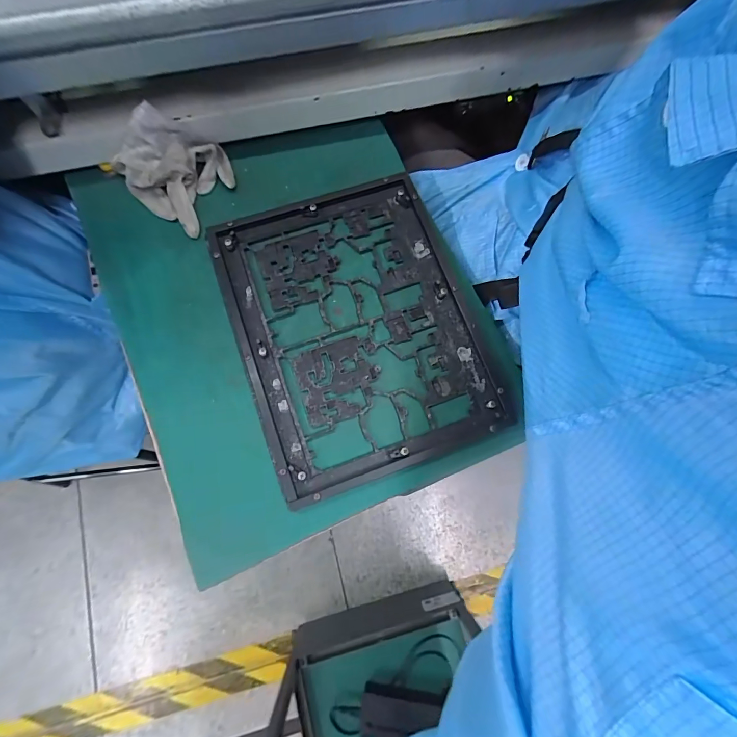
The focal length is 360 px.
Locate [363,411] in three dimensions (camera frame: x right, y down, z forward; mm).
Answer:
(-6, 47, 396)

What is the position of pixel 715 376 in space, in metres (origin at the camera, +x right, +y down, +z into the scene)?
(0.151, 0.003, 0.156)

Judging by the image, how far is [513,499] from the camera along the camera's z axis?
0.984 meters

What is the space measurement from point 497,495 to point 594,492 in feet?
2.830

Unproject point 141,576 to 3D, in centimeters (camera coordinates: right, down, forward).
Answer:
(-58.7, 53.9, 92.8)

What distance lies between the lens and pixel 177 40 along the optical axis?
33.3 centimetres

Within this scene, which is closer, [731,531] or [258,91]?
[731,531]

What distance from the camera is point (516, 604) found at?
0.242 meters

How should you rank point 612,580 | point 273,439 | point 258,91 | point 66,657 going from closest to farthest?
point 612,580, point 273,439, point 258,91, point 66,657

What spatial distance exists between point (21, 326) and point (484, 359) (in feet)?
1.717

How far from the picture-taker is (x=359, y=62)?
17.29 inches

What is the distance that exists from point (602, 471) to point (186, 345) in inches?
16.03

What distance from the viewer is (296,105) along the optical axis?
43.6cm

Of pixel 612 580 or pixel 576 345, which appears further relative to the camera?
pixel 576 345

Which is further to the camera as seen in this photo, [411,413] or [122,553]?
[122,553]

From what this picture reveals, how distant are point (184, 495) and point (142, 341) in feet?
0.600

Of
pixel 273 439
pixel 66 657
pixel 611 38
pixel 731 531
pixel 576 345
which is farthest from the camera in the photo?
pixel 66 657

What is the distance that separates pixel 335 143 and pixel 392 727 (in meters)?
1.004

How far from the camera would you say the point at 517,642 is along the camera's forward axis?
9.00 inches

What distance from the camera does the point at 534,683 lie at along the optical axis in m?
0.205

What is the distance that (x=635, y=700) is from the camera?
0.155m

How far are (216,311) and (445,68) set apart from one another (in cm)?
41.2

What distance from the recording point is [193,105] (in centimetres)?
41.4
